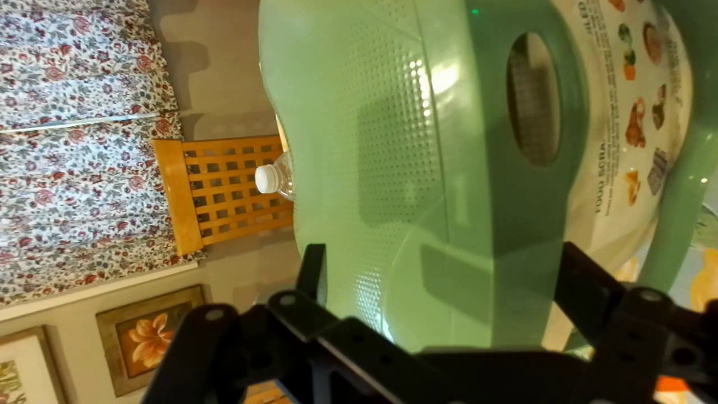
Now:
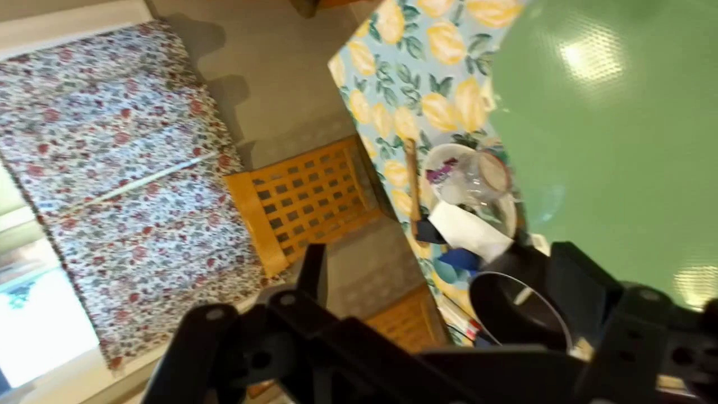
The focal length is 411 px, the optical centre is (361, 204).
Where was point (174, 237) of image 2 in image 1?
[88, 190]
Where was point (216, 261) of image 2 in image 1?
[128, 226]
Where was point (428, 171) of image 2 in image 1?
hidden
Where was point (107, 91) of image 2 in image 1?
[53, 23]
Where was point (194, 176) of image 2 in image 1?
[126, 133]
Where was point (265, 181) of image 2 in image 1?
[197, 155]
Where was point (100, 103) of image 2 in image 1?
[42, 33]
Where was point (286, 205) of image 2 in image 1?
[215, 186]
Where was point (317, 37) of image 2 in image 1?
hidden
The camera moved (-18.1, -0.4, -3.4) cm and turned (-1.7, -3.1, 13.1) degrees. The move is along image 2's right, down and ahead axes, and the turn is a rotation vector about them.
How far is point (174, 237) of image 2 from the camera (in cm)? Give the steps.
Same point in image 1: (88, 190)
Lens distortion: small
Corrected for the turn = (88, 190) rotated by (1.7, 3.1, -13.1) degrees = (121, 236)
Disparity in x = 121 - 174 = -53 px
Pixels from centre = 121 - 361 = -240 px
Depth = (focal length × move right - pixels from centre × move ahead) / disparity = (411 × (-18.1) - (-240) × (-3.4)) / (-53) = (-7439.1 - 816) / (-53) = -8255.1 / (-53) = 155.8 cm
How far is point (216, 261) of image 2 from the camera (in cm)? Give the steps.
Same point in image 1: (128, 226)
Lens distortion: small
Corrected for the turn = (128, 226) rotated by (1.7, 3.1, -13.1) degrees = (166, 262)
Disparity in x = 166 - 216 = -50 px
Pixels from centre = 166 - 361 = -195 px
Depth = (focal length × move right - pixels from centre × move ahead) / disparity = (411 × (-18.1) - (-195) × (-3.4)) / (-50) = (-7439.1 - 663) / (-50) = -8102.1 / (-50) = 162.0 cm
